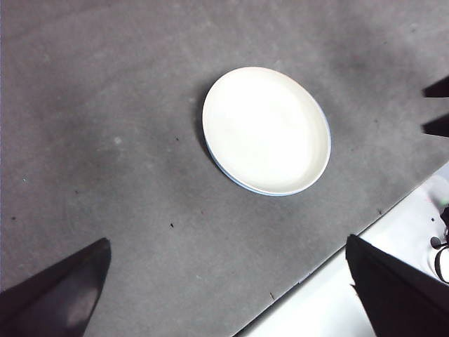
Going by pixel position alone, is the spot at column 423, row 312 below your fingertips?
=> Yes.
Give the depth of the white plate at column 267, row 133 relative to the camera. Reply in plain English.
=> About 0.484 m.
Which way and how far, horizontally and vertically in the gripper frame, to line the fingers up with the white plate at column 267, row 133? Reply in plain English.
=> You'd move 0.056 m to the right and 0.048 m down.
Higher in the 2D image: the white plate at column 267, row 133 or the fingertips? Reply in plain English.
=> The white plate at column 267, row 133 is higher in the 2D image.
